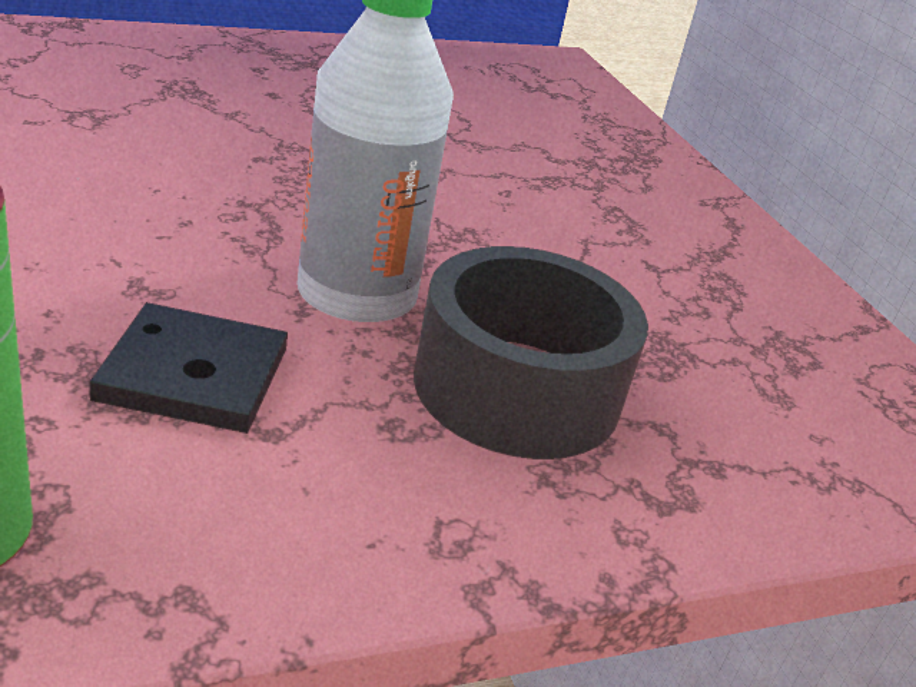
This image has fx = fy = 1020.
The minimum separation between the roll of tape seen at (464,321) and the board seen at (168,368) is 0.06 meters.
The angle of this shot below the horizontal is 34°.
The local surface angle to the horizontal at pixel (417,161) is 90°.
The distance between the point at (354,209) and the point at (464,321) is 0.08 meters.
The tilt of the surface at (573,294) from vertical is 0°.
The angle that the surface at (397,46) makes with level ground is 60°.
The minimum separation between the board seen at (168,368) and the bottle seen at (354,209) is 0.04 meters.
